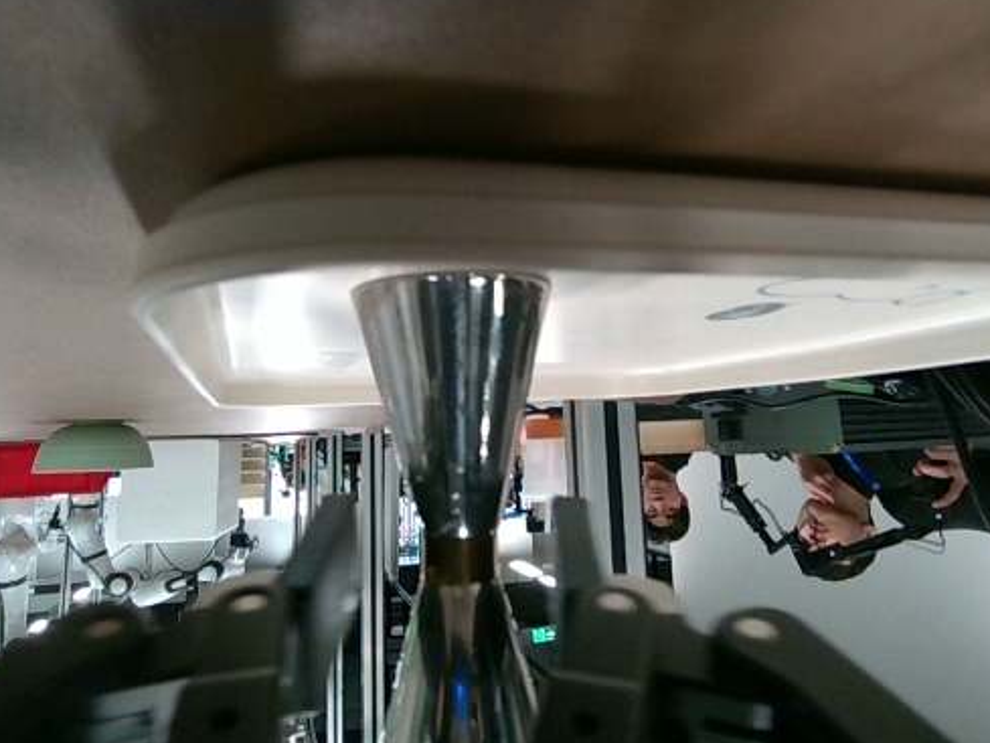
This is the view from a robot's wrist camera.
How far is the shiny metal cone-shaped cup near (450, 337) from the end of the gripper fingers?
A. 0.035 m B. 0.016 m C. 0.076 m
C.
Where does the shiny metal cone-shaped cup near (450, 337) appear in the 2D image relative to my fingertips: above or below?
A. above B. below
A.
